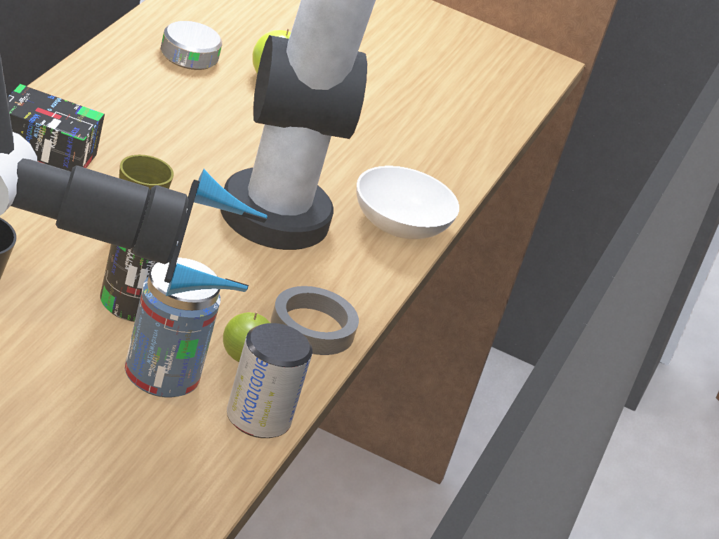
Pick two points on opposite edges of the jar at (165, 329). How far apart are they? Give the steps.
Physical size: about 8.3 cm
Edge pixels: (135, 322), (209, 341)
Size in the image = sqrt((209 - 135)^2 + (341 - 322)^2) = 76 px
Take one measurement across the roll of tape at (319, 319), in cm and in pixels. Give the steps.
Physical size: about 10.7 cm
Edge pixels: (282, 291), (351, 343)
Size in the image = sqrt((351 - 282)^2 + (343 - 291)^2) = 86 px
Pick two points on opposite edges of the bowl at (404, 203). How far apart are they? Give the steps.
Physical size: about 13.6 cm
Edge pixels: (356, 191), (456, 216)
Size in the image = sqrt((456 - 356)^2 + (216 - 191)^2) = 103 px
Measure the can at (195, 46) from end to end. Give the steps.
Physical size: about 8.4 cm
Edge pixels: (162, 38), (220, 52)
Size in the image = sqrt((220 - 162)^2 + (52 - 38)^2) = 60 px
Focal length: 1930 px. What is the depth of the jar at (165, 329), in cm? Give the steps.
Depth = focal length * physical size / size in the image = 1930 * 8.3 / 76 = 210.8 cm
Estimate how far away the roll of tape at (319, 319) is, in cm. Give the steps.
Depth = focal length * physical size / size in the image = 1930 * 10.7 / 86 = 240.1 cm
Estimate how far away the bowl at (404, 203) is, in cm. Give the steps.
Depth = focal length * physical size / size in the image = 1930 * 13.6 / 103 = 254.8 cm
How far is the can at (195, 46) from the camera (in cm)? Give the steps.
Depth = focal length * physical size / size in the image = 1930 * 8.4 / 60 = 270.2 cm
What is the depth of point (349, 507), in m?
3.453
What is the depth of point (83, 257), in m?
2.310
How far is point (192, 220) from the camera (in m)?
2.433
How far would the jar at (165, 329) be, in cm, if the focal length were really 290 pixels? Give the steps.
Depth = focal length * physical size / size in the image = 290 * 8.3 / 76 = 31.7 cm
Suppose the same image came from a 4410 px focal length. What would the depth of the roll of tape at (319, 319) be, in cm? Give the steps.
Depth = focal length * physical size / size in the image = 4410 * 10.7 / 86 = 548.7 cm
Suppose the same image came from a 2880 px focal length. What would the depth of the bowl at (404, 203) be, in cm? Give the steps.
Depth = focal length * physical size / size in the image = 2880 * 13.6 / 103 = 380.3 cm
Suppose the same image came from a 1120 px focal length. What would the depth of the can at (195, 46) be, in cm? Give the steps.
Depth = focal length * physical size / size in the image = 1120 * 8.4 / 60 = 156.8 cm
